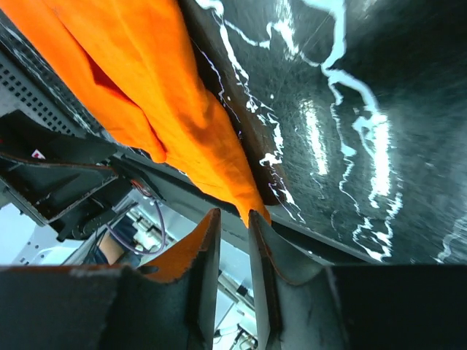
> Is the gripper pointing at the orange cloth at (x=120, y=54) tightly enough, meaning within 0.04 m? Yes or no?
No
> how far in front of the tool tip is the orange cloth, along the approach
Measure in m. No need to be exact. Reply in plain English.
Along the gripper's pointing direction, the orange cloth lies ahead of the fingertips by 0.08 m.
